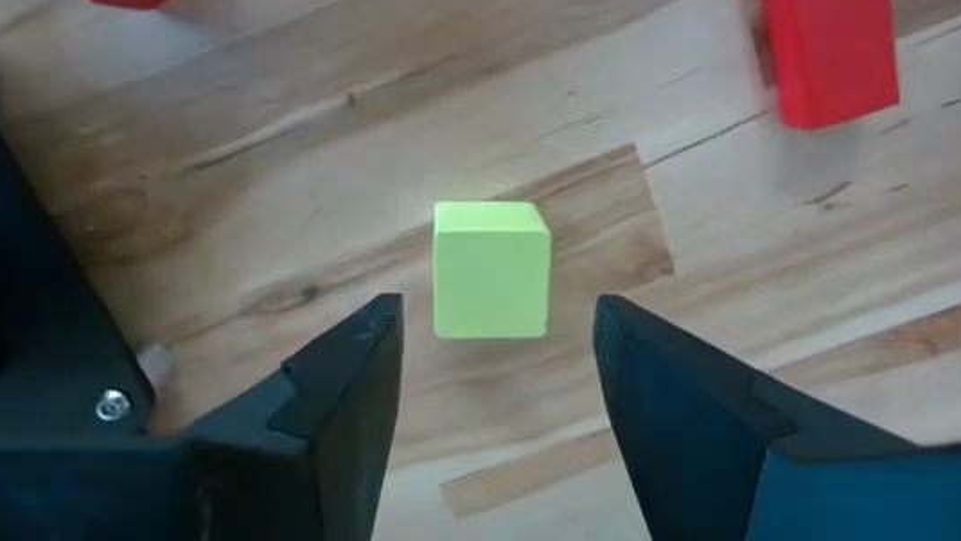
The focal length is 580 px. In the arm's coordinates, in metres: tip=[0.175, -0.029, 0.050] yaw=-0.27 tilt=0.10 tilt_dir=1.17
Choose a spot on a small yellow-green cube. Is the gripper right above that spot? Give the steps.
Small yellow-green cube: at (491, 268)
Where the gripper would land: (499, 277)
Error right in the image: about -0.003 m
Error up in the image: about 0.002 m
Image right, in the arm's axes = (cos(yaw), sin(yaw)) = (cos(-0.27), sin(-0.27)) = (0.964, -0.267)
Image up, in the arm's axes = (-sin(yaw), cos(yaw)) = (0.267, 0.964)
Move = error right * image right + error up * image up = -0.003 * (0.964, -0.267) + 0.002 * (0.267, 0.964) = (-0.002, 0.003) m
Goal = tip + move = (0.175, -0.029) + (-0.002, 0.003) = (0.173, -0.026) m
Length of the move = sqrt((-0.002)^2 + 0.003^2) = 0.004 m
Lined up (within 0.02 m)? 0.004 < 0.02, so yes
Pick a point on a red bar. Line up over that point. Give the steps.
Red bar: at (821, 6)
Where the gripper would land: (499, 277)
Error right in the image: about 0.083 m
Error up in the image: about 0.062 m
Image right, in the arm's axes = (cos(yaw), sin(yaw)) = (cos(-0.27), sin(-0.27)) = (0.964, -0.267)
Image up, in the arm's axes = (-sin(yaw), cos(yaw)) = (0.267, 0.964)
Move = error right * image right + error up * image up = 0.083 * (0.964, -0.267) + 0.062 * (0.267, 0.964) = (0.097, 0.038) m
Goal = tip + move = (0.175, -0.029) + (0.097, 0.038) = (0.272, 0.009) m
Length of the move = sqrt(0.097^2 + 0.038^2) = 0.104 m
Lined up before moving (within 0.02 m)? 0.104 >= 0.02, so no
